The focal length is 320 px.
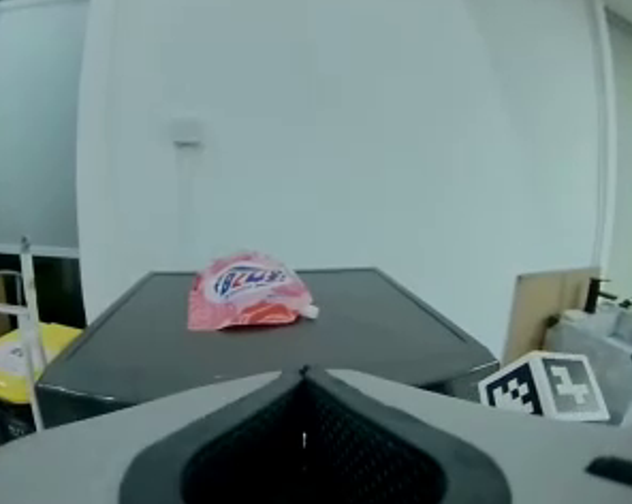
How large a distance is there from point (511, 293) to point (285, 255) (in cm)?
101.3

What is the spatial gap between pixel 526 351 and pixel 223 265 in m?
1.498

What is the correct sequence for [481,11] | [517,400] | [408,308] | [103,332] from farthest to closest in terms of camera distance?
[481,11] → [408,308] → [103,332] → [517,400]

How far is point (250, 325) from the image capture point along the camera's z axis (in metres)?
0.508

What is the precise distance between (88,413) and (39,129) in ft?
4.627

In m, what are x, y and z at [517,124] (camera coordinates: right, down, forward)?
(0.849, -0.505, 1.170)

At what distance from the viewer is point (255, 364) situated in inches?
15.90

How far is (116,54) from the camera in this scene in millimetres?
811

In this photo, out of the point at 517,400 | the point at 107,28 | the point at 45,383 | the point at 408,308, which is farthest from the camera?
the point at 107,28

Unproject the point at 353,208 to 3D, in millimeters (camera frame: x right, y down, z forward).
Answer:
(128, -147, 1089)

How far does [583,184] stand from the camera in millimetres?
1329

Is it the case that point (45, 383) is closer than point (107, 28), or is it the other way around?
point (45, 383)

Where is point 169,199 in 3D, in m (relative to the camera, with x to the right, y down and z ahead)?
(-0.466, -0.161, 0.957)

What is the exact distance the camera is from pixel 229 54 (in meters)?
0.891

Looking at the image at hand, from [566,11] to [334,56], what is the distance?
51.88 inches

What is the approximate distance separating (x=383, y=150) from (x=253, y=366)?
0.887 metres

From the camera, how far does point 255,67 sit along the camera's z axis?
0.918m

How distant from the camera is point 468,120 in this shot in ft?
3.660

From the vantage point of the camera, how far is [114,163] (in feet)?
2.930

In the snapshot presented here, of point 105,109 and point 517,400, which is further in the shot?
point 105,109

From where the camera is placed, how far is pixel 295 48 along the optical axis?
929 millimetres

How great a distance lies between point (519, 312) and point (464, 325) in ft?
0.990
